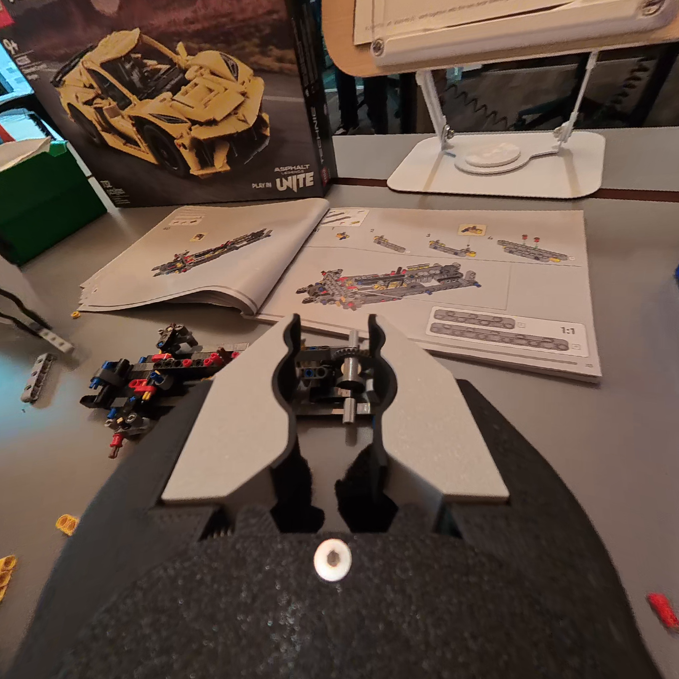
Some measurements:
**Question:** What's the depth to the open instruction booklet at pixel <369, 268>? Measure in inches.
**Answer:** around 11.6 in

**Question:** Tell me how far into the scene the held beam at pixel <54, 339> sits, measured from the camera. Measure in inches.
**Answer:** around 11.7 in

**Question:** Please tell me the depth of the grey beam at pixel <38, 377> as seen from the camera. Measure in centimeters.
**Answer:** around 27.4 cm

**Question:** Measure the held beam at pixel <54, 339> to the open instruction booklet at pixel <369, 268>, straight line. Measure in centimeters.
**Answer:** around 31.3 cm

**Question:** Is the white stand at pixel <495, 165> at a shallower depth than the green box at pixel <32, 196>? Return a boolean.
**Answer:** true

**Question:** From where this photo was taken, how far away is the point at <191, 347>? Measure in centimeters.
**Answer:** around 26.7 cm

